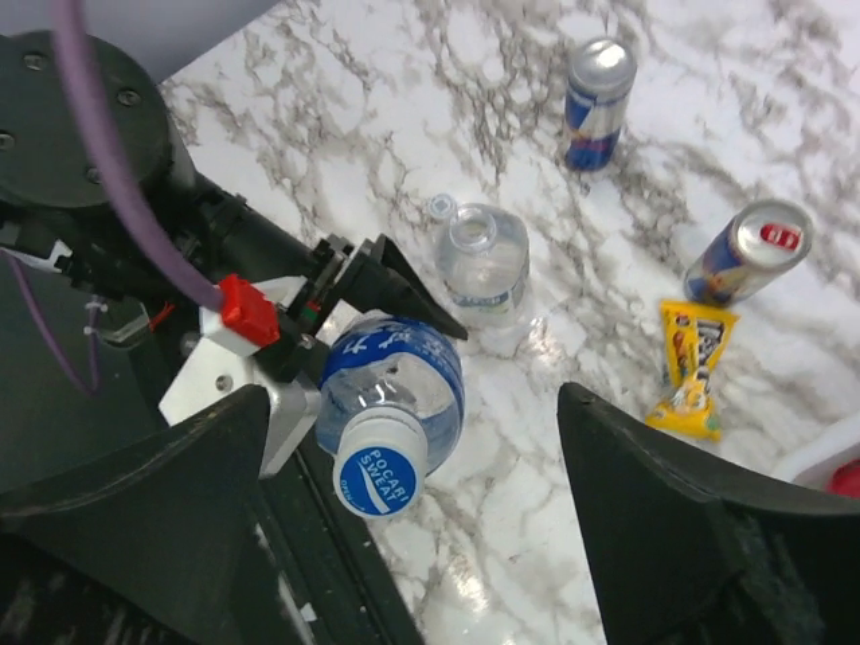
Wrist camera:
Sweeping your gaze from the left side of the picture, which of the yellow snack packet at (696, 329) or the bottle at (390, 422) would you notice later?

The yellow snack packet

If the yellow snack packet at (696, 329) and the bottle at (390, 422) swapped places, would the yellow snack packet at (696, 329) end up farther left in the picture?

Yes

